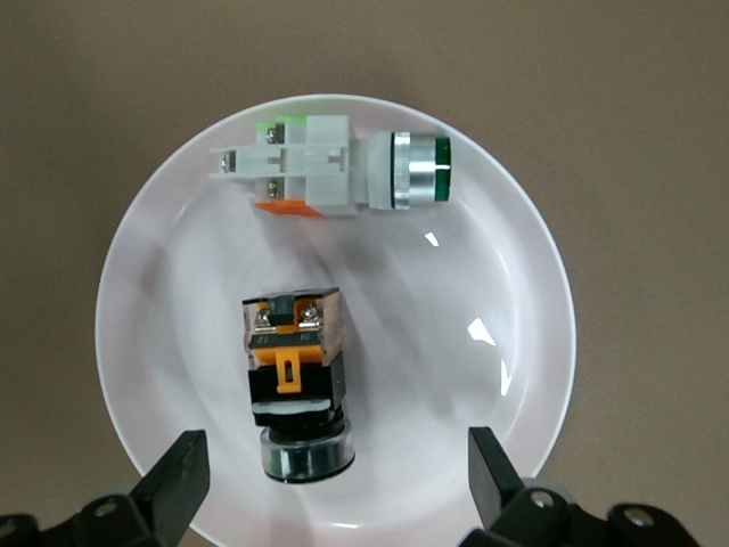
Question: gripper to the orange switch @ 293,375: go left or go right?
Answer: Easy: left.

